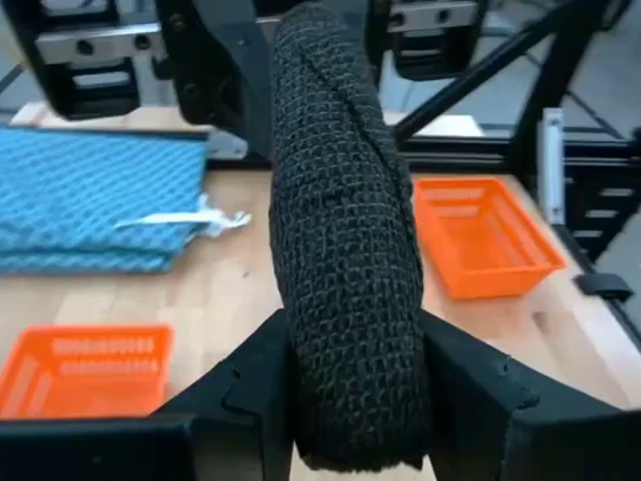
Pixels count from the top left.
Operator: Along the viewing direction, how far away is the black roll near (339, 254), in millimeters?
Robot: 81
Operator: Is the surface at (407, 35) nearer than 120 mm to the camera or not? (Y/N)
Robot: N.
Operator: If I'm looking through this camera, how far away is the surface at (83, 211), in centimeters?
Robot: 46
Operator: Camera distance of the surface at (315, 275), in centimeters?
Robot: 8
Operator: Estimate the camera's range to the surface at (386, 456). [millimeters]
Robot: 73
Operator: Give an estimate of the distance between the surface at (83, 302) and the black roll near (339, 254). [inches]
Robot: 16
